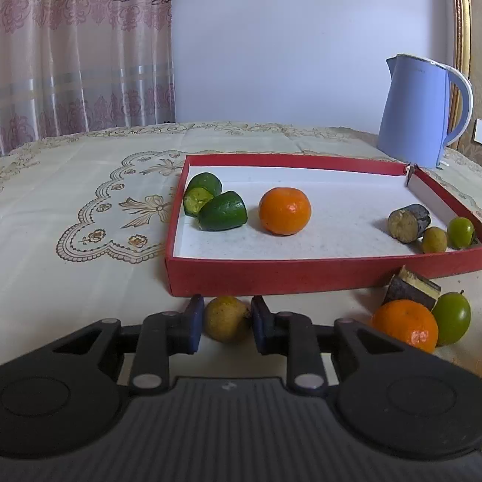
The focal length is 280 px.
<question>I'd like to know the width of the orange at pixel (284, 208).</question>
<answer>4.5 centimeters</answer>
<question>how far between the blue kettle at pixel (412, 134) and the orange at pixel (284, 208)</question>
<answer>42.4 centimeters</answer>
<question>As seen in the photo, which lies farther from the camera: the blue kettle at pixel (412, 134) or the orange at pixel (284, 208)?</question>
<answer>The blue kettle</answer>
